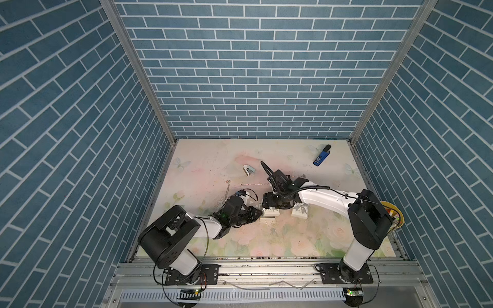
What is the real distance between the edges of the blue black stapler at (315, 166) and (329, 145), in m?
0.158
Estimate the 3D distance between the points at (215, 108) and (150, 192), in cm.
58.4
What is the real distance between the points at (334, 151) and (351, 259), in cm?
70.5
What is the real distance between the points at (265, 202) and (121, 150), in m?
0.643
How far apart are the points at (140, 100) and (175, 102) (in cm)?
17.1
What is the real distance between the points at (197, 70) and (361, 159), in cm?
108.4
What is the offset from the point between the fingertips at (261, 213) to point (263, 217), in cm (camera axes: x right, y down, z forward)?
1.1, 1.3, -1.6
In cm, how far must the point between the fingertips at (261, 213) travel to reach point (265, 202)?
10.8
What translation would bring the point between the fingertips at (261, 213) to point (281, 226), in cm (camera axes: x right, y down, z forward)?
9.2, 6.2, -0.4
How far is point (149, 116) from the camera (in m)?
1.015
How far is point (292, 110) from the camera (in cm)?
110.5
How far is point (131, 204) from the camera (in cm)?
85.8
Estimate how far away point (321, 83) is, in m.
0.973
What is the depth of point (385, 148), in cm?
97.5
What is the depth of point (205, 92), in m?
1.009
